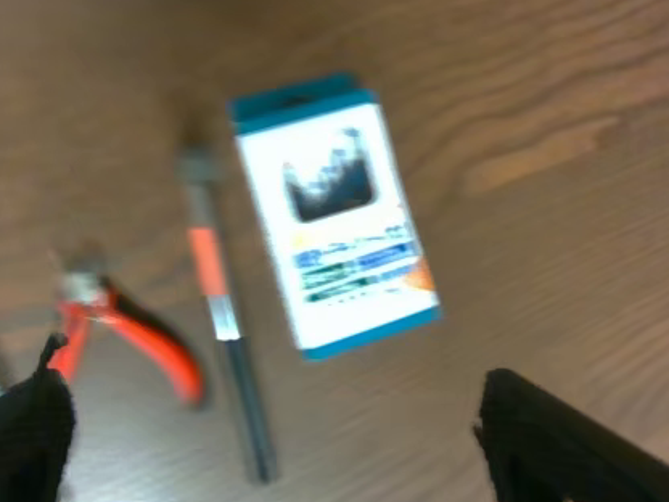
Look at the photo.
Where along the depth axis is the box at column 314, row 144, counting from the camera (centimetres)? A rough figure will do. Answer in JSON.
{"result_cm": 28}
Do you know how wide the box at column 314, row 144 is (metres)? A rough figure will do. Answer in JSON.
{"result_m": 0.08}
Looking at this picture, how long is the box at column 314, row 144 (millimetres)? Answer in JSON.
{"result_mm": 149}
